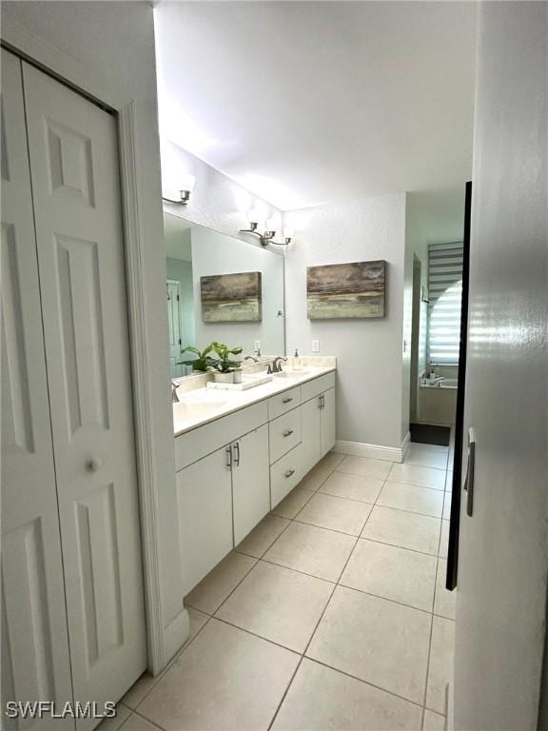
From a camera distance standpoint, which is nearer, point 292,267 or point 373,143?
point 373,143

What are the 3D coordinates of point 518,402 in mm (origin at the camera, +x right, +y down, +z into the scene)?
(219, 33, 316)

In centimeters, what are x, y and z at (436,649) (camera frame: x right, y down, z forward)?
(66, 115, 143)

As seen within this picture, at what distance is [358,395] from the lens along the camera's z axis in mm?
3438

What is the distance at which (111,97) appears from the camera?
109 cm

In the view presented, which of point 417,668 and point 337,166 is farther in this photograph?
point 337,166

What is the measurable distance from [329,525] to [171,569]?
1210mm

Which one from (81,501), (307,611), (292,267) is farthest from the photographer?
(292,267)

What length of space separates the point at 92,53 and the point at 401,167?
2.15 meters

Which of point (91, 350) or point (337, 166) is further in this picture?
point (337, 166)

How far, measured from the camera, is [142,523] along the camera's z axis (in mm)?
1273

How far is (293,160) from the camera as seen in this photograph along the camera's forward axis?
244 centimetres

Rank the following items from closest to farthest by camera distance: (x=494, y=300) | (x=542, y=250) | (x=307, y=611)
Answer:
1. (x=542, y=250)
2. (x=494, y=300)
3. (x=307, y=611)

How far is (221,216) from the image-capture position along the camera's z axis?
2.69 metres

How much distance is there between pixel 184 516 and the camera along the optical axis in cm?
154

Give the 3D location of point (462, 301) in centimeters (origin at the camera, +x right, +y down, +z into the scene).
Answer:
(80, -27, 150)

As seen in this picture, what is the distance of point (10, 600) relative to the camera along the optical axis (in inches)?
35.0

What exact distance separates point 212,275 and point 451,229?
318cm

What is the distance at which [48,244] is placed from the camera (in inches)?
37.8

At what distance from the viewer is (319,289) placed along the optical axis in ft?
11.3

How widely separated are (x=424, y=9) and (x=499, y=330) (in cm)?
157

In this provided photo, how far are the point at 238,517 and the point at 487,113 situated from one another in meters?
1.92

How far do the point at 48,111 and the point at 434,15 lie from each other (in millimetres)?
1417
